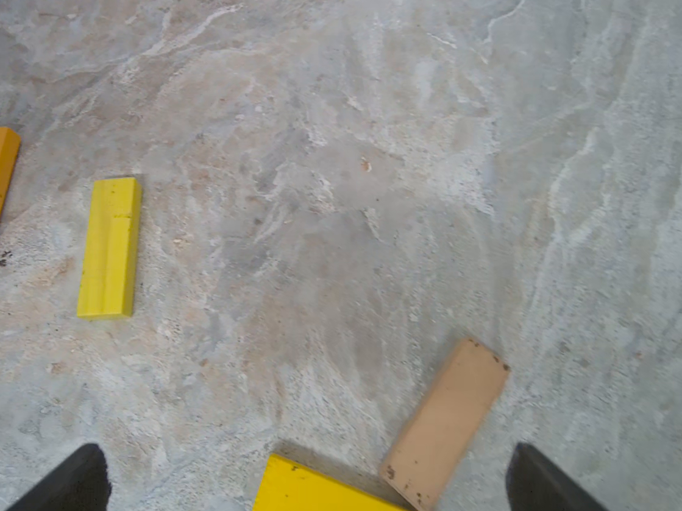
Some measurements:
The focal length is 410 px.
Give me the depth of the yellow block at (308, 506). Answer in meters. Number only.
0.221
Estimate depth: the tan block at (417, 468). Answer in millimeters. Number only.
224
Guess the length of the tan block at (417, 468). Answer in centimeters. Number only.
8.9
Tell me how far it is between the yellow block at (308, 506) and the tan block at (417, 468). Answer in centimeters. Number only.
6.2
